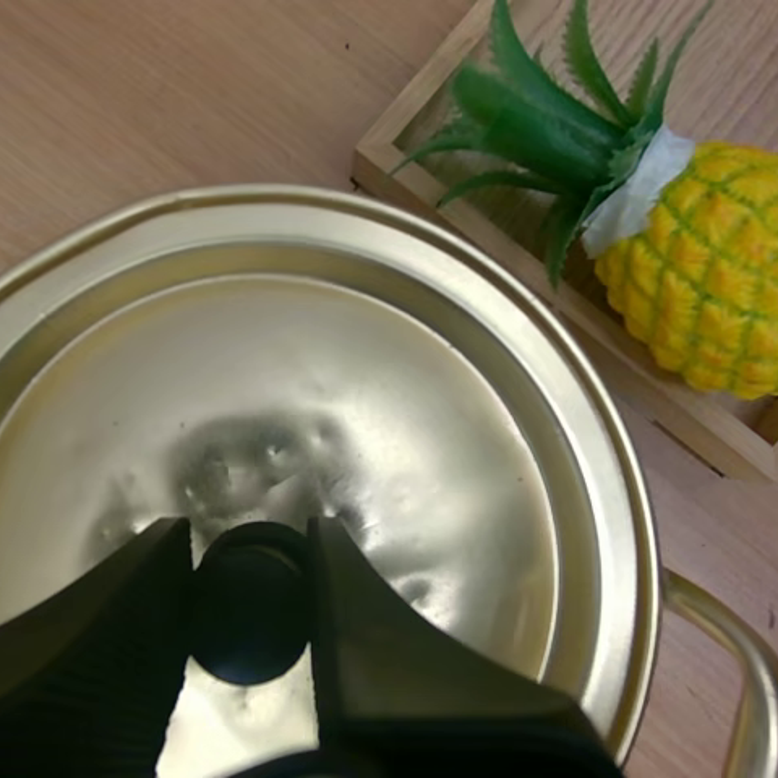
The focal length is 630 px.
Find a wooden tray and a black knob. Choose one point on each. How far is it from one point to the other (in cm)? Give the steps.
Wooden tray: pixel (436, 192), depth ≈ 18.7 cm
Black knob: pixel (248, 624), depth ≈ 11.9 cm
Gap across the image ≈ 11.4 cm
Depth gap = 18.7 - 11.9 = 6.8 cm
Total distance = √(gap across the image² + depth gap²) = √(11.4² + 6.8²) = 13.3 cm
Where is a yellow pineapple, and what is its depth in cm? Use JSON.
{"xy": [722, 268], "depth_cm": 15.0}
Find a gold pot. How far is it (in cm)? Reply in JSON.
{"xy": [767, 694], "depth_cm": 11.6}
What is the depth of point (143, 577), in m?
0.10
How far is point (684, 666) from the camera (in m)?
0.21
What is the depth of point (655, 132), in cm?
15.7
